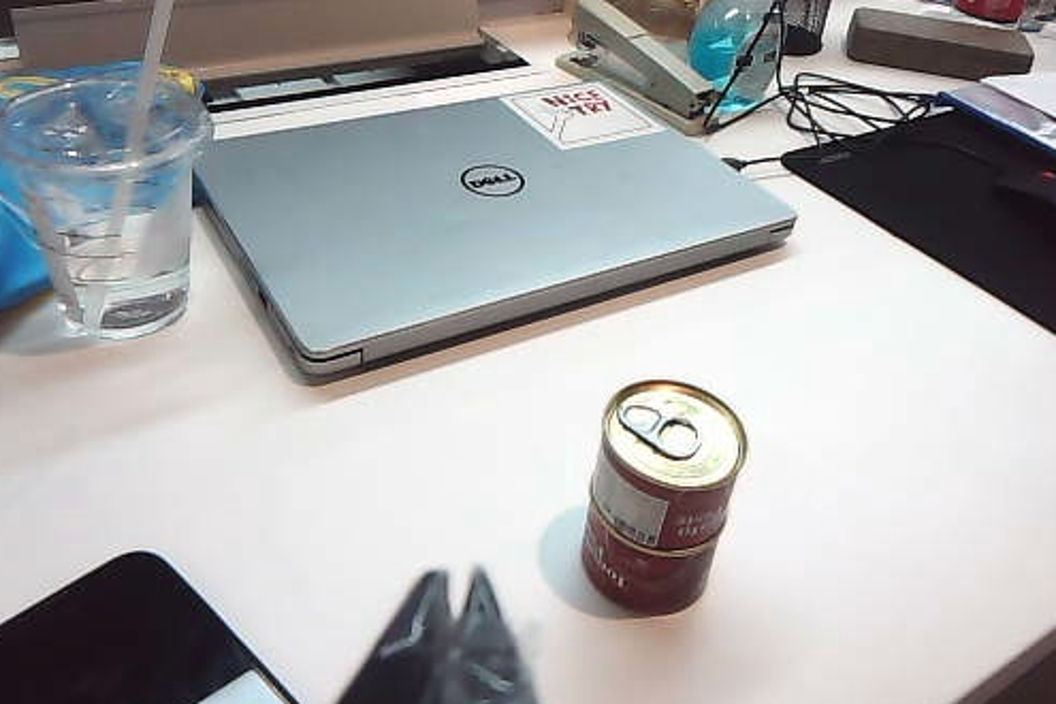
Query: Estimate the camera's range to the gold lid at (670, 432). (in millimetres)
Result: Estimated at 363mm.
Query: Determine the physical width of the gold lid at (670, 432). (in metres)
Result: Something like 0.053m.
